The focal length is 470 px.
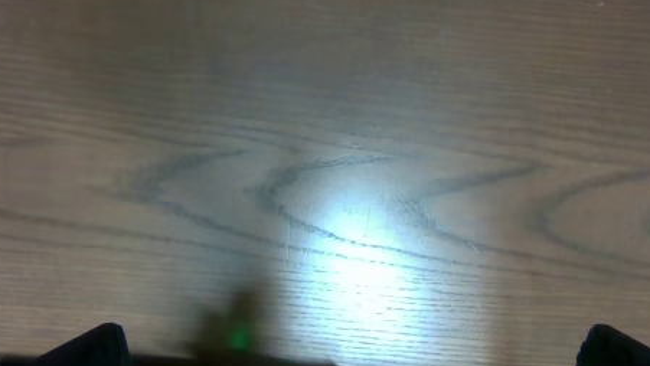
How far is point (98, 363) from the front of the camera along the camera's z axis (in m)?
0.088

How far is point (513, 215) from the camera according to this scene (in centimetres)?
35.1

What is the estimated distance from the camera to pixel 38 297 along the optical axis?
0.393m

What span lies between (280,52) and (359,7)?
0.061 metres

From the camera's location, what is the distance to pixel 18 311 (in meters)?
0.398

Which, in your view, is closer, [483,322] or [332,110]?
[332,110]

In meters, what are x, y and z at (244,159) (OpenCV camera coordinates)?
(-0.058, -0.017, 0.346)

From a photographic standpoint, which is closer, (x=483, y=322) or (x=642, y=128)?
(x=642, y=128)

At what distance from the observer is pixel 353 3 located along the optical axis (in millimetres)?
306

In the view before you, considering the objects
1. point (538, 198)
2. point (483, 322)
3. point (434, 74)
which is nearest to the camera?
point (434, 74)

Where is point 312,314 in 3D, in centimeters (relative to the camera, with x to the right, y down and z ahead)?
(-1.0, 10.9, 38.8)

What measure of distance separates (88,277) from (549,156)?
37.1 cm

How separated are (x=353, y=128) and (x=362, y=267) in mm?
112

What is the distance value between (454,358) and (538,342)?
0.238 ft

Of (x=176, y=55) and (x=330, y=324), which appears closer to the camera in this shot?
(x=176, y=55)

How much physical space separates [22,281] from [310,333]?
0.237 metres

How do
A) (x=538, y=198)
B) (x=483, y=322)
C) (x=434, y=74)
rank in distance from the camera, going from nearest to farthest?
1. (x=434, y=74)
2. (x=538, y=198)
3. (x=483, y=322)

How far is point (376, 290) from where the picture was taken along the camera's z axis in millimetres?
378

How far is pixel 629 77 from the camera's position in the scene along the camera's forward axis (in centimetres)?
31.3

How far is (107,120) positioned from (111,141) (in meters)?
0.016

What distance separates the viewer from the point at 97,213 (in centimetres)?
36.5

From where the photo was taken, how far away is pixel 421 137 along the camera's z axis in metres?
0.334

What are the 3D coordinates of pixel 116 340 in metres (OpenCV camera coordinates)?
(-0.041, 0.031, 0.094)
